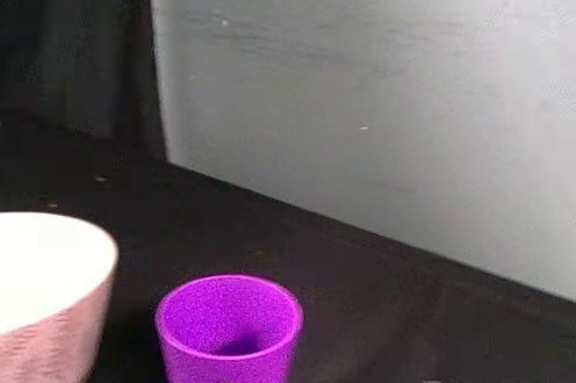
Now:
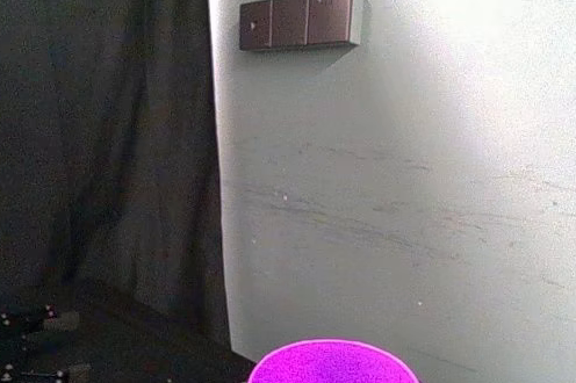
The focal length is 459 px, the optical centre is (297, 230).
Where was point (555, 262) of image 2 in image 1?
[499, 71]
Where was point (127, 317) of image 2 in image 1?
[53, 136]
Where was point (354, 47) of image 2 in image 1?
out of view
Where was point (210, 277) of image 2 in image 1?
[147, 114]
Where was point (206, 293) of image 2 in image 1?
[143, 131]
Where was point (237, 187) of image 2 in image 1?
[173, 16]
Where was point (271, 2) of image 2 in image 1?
out of view
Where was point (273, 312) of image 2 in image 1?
[215, 154]
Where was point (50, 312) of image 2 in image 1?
out of view
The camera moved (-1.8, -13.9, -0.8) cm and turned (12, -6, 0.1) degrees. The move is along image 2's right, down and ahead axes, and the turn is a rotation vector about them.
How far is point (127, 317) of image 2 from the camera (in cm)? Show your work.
Same point in image 1: (53, 136)
Lens distortion: small
Without the rotation = (53, 136) rotated by (-12, 6, -0.1) degrees = (116, 236)
Shift in y = 236 - 317 = -81 px
Pixels from centre = 236 - 230 = 6 px
Depth = (focal length × move down - pixels from centre × move ahead) / shift = (459 × (-13.9) - 6 × (-0.8)) / (-81) = (-6380.1 - (-4.8)) / (-81) = -6375.3 / (-81) = 78.7 cm
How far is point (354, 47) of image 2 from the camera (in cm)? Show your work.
Same point in image 1: out of view, so can't triangulate
Depth by eye ≈ 81.3 cm
